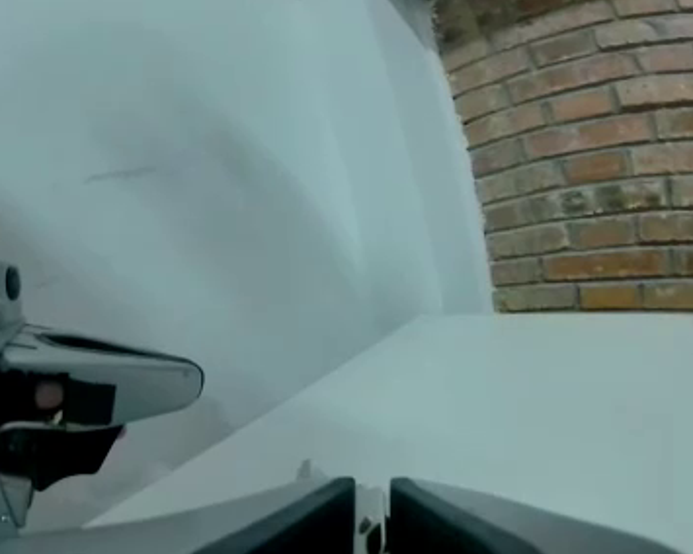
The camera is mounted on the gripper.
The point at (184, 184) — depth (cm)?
The camera is 36.7 centimeters from the point at (184, 184).
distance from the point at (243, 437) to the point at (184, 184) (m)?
My estimate is 0.321 meters.
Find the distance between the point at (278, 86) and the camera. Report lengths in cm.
48.9 centimeters, roughly.
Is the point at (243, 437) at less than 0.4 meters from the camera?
yep
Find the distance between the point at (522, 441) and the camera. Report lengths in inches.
It's about 6.1 inches away.
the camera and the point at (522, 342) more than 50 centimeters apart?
nope
